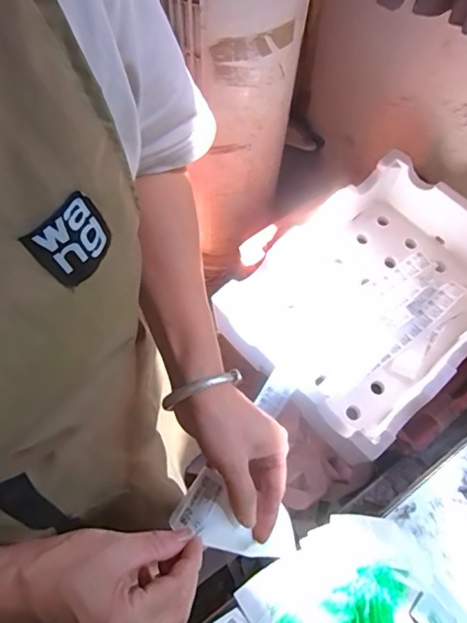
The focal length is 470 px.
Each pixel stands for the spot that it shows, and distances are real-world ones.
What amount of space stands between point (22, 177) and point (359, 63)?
1.207 meters

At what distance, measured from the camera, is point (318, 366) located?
3.479 ft

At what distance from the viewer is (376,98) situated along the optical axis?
3.910 feet

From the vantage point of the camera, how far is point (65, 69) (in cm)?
20.5

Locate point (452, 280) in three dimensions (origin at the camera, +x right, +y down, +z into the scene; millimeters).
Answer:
(520, -73, 1090)

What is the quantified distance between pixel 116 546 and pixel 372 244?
1.033 metres

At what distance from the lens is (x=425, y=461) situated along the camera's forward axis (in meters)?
1.100

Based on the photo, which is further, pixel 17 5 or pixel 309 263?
pixel 309 263

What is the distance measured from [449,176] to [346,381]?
0.578m

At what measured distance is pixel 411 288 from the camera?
1112 millimetres

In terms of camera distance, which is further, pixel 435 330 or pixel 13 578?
pixel 435 330

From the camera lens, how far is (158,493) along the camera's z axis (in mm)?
516

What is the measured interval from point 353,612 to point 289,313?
2.480ft

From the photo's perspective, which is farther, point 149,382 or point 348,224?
point 348,224

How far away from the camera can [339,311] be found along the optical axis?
3.683 ft

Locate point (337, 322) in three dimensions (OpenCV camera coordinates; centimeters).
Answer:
(25.0, 2.6, 111.2)

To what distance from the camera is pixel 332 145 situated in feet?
4.740

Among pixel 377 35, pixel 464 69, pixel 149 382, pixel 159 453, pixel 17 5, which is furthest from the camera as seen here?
pixel 377 35

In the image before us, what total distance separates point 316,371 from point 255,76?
64.0cm

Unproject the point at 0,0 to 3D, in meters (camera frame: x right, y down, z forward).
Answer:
(-0.087, -0.117, 0.177)

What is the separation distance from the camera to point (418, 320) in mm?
1080

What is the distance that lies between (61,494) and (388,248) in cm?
100.9

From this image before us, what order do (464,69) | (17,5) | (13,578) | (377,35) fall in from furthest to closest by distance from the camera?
(377,35) > (464,69) > (13,578) > (17,5)
